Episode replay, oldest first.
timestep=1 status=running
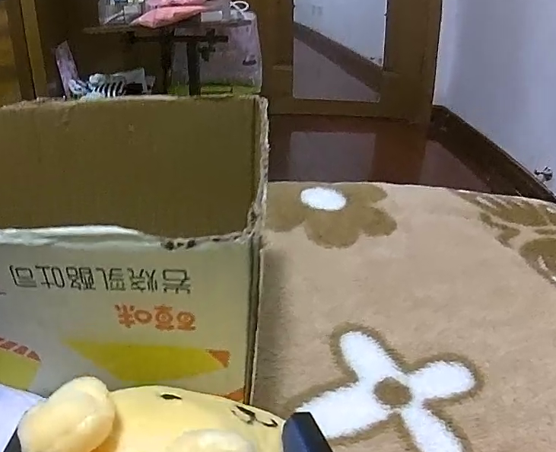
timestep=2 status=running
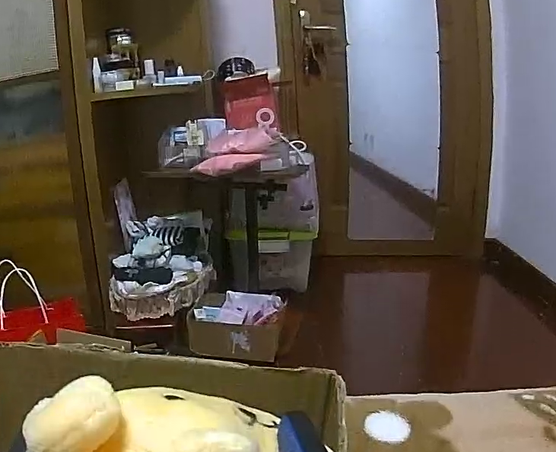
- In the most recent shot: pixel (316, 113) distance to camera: 179.1 centimeters
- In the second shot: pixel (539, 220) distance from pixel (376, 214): 69.7 centimeters
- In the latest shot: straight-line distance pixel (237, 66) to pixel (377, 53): 58.8 centimeters
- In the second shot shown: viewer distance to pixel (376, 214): 197.3 centimeters
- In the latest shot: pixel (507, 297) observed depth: 169.3 centimeters
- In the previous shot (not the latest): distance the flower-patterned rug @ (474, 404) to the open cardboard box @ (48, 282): 19.8 centimeters
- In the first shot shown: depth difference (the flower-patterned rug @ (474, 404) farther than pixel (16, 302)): 7.5 centimeters
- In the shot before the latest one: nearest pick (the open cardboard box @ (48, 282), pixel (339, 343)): the open cardboard box @ (48, 282)
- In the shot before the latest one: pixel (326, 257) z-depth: 30.5 centimeters
